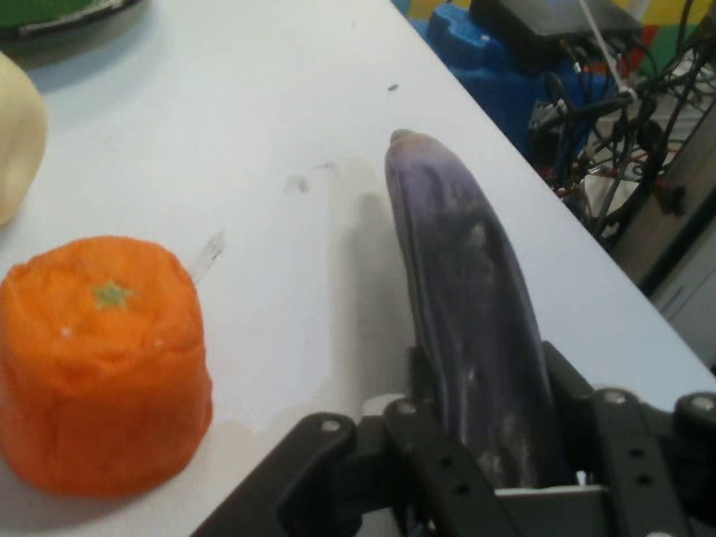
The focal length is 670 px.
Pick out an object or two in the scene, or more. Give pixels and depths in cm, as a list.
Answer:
- orange fruit (102, 358): 15.4 cm
- eggplant (470, 324): 17.4 cm

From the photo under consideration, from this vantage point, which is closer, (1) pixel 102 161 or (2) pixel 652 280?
(1) pixel 102 161

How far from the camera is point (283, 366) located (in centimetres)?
22.3

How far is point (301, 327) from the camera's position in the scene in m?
0.236

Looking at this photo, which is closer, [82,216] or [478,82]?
[82,216]

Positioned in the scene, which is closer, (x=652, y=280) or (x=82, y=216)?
(x=82, y=216)

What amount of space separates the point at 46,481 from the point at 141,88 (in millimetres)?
200

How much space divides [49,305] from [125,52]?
21.1 cm

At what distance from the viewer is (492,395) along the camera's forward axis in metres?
0.164

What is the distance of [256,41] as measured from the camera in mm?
368

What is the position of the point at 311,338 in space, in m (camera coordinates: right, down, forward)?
(-0.016, 0.025, 0.234)

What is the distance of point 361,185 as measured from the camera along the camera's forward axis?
11.86 inches

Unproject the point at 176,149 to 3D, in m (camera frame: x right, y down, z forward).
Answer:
(-0.078, -0.050, 0.289)

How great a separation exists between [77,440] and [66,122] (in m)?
0.170

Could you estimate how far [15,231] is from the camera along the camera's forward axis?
0.237 meters

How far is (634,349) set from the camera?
26.6cm

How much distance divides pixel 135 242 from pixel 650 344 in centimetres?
20.0

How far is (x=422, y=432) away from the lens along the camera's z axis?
0.126 meters
